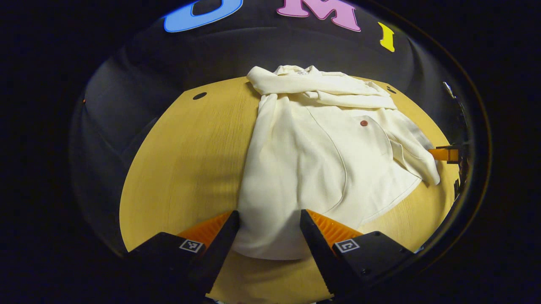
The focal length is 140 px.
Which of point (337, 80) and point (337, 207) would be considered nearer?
point (337, 207)

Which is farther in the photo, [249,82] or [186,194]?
[249,82]

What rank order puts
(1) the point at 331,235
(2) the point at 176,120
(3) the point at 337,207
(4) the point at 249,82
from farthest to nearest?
(4) the point at 249,82
(2) the point at 176,120
(3) the point at 337,207
(1) the point at 331,235

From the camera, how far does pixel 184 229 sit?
138 millimetres

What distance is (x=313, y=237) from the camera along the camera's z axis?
91 millimetres

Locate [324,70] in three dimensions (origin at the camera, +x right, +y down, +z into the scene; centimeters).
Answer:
(24.0, -42.3, 44.6)

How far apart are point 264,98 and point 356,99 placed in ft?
0.709

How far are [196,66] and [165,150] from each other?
404mm

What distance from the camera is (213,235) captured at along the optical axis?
85 mm

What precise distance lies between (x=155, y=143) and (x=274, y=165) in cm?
32.6

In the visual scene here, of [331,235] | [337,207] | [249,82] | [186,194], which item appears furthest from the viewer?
[249,82]

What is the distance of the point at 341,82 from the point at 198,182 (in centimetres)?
38.9

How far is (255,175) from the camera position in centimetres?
17.5

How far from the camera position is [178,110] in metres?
0.355

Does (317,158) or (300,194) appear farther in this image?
(317,158)

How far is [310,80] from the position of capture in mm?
252

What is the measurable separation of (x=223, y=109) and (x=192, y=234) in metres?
0.306

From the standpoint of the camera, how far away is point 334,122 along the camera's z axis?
0.740ft

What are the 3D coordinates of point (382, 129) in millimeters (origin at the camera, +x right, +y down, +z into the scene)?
(206, -53, 179)

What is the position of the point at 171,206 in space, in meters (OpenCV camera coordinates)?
(-0.160, 0.095, 0.161)

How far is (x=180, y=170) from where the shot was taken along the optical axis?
7.92 inches

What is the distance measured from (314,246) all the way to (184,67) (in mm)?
663

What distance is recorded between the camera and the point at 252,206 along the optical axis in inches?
5.89
